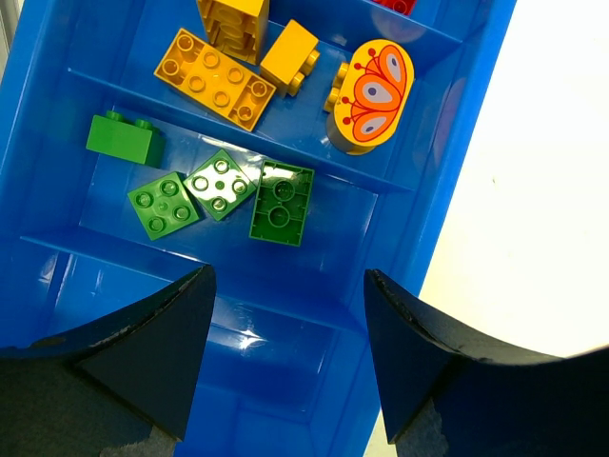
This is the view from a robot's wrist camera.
> so is the yellow brick at x=193, y=66 left of the tool tip or what
True or false?
True
> How far apart sideways are the gripper tips and the square green brick at x=164, y=207, and in what direction (mm)?
Left 77 millimetres
> Q: how far are the fingertips from the green lego brick at x=286, y=185 (mm)?
92 millimetres
> From where this photo was taken, how far away is the square green brick at x=164, y=207 (mm)?
218 millimetres
> How much more forward travel do the fingers need to be level with the yellow brick at x=193, y=66 (mm)?
126 millimetres
